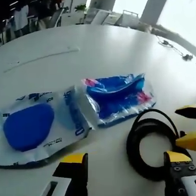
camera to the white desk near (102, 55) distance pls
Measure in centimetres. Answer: 34.1 cm
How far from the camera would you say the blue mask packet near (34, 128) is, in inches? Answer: 5.6 in
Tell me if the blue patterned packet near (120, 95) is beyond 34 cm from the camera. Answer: no
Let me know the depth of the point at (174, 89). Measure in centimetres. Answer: 26.3 cm
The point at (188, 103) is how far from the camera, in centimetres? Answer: 22.9 cm
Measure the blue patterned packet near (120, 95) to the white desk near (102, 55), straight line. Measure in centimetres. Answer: 20.4 cm
